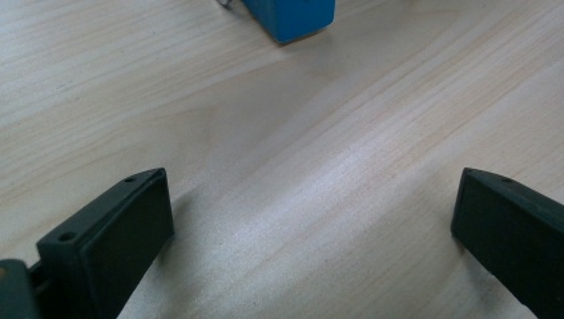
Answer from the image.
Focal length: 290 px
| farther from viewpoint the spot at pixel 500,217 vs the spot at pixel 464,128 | the spot at pixel 464,128 |
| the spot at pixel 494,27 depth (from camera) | 144 millimeters |
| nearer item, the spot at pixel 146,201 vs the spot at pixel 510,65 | the spot at pixel 146,201 |
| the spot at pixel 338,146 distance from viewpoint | 113 millimeters |
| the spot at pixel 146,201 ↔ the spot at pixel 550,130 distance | 152 millimeters |
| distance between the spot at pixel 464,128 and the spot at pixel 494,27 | 68 millimeters |
